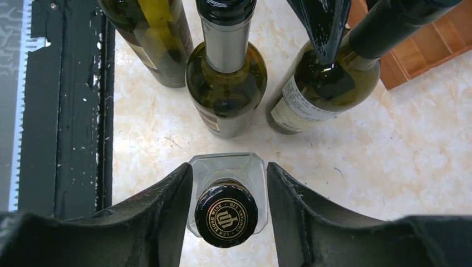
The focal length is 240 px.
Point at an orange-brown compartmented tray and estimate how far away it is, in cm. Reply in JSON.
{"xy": [441, 41], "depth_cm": 37.7}
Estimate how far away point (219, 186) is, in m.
0.107
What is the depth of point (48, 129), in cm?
37.4
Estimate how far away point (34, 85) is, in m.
0.382
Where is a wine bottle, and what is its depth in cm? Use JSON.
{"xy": [226, 72], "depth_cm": 17.0}
